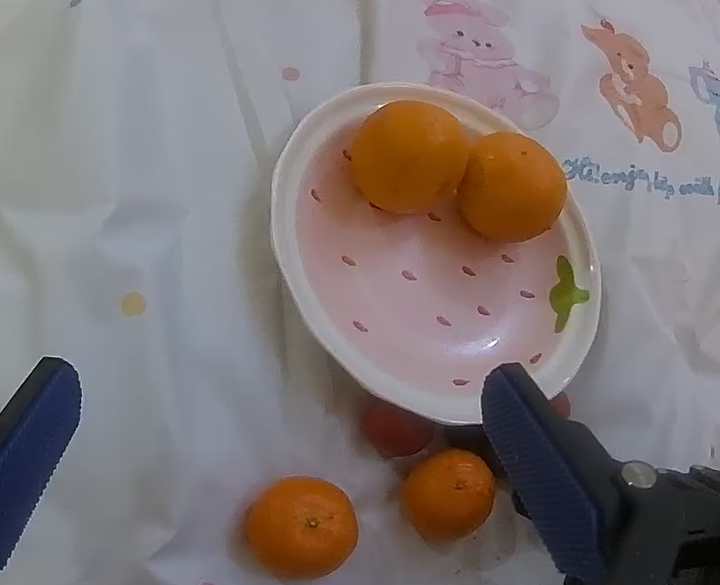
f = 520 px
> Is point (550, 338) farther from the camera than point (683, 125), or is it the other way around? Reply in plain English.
Point (683, 125) is further away.
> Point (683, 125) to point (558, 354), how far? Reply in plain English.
It comes to 0.298m.
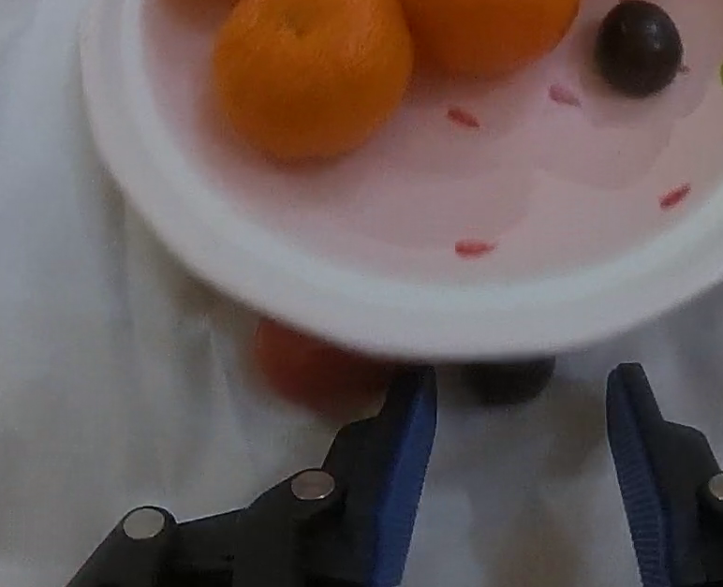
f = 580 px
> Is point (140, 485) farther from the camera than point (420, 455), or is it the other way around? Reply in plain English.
Point (140, 485) is further away.
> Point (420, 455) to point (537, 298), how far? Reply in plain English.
It comes to 0.038m.
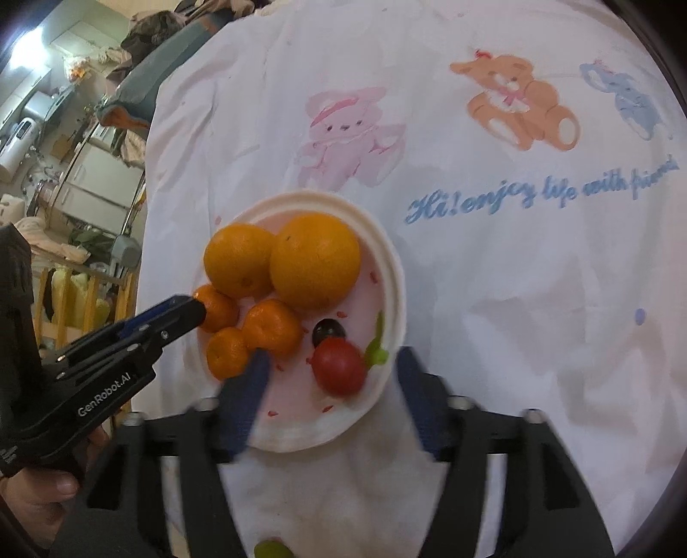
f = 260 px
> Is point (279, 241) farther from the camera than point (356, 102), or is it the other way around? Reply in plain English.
Point (356, 102) is further away.
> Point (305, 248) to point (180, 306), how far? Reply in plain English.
It comes to 0.089m.
